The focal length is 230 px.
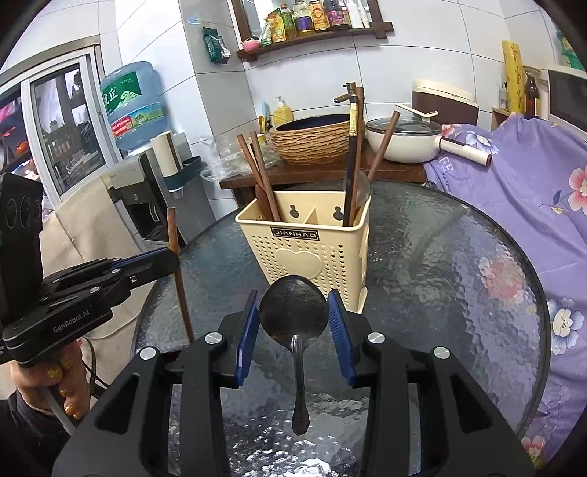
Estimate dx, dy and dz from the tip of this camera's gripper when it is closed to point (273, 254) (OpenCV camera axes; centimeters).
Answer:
(-2.5, -1.6, 13.3)

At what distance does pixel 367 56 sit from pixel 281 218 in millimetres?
1004

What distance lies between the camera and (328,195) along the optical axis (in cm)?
26.3

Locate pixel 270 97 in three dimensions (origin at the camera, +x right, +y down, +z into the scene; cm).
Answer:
(-11.9, -74.4, 103.9)

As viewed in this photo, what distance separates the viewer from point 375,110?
0.927m

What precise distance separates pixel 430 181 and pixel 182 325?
751 mm

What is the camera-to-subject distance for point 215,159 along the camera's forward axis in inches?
35.78

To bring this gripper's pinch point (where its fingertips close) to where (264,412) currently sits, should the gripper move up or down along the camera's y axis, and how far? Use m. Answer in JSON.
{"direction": "down", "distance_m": 0.169}

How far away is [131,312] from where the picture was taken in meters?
0.932

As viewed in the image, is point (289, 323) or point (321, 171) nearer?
point (289, 323)

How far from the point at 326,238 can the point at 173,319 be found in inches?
12.61

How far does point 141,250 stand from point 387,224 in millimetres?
1173

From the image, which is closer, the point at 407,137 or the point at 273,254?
the point at 273,254

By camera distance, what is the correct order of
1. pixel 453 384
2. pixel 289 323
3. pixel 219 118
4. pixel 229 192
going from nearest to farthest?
pixel 453 384
pixel 289 323
pixel 219 118
pixel 229 192

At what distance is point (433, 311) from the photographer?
0.848ft

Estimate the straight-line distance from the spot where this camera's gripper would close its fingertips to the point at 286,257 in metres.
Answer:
0.127

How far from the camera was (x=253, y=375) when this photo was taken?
24.8cm

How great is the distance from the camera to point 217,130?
2.834 ft

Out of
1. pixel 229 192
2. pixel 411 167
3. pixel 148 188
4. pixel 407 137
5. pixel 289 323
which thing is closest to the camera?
pixel 289 323

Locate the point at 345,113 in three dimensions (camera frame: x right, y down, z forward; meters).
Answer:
(0.260, -0.614, 0.987)

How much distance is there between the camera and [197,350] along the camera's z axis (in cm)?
6.9

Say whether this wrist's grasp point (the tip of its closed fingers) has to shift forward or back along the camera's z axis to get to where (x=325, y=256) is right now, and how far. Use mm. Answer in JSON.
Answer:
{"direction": "forward", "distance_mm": 99}

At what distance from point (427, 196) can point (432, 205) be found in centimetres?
4.8

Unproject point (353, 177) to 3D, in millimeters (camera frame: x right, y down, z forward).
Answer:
(59, -58, 211)

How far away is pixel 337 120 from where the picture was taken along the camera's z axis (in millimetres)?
939

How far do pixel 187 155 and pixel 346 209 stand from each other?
94.1 cm
